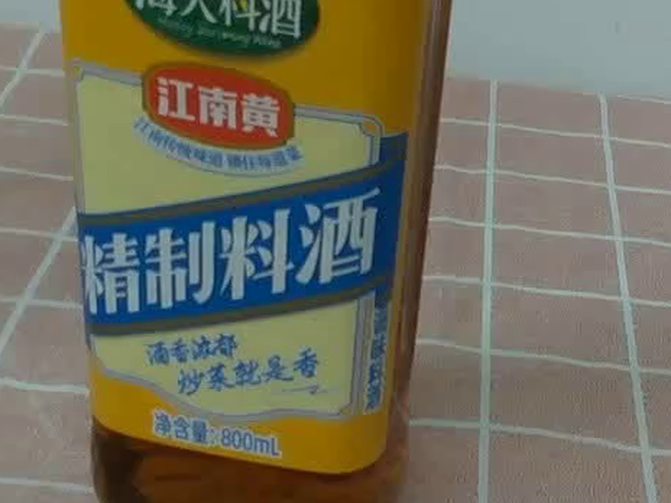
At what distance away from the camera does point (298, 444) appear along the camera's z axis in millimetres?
304

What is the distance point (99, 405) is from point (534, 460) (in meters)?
0.133

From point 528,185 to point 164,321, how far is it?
10.04 inches

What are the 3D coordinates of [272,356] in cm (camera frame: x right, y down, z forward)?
(-1.4, 2.3, 29.0)

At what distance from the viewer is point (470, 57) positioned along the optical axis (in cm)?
60.2

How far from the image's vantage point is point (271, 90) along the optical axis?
25.2 centimetres

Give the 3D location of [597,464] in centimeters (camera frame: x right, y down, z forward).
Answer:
(7.7, 6.3, 37.7)

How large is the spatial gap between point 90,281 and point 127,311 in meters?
0.010

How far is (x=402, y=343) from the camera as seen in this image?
0.306 metres

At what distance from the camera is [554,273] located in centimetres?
46.4

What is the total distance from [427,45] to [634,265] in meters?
0.242

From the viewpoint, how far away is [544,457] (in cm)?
37.8

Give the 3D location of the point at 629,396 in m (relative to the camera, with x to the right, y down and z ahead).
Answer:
(0.093, 0.046, 0.405)

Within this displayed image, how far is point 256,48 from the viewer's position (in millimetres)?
247

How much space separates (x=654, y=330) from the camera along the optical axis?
43.8 centimetres

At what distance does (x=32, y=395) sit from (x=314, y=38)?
0.604 feet

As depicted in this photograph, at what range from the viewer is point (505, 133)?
0.551 m
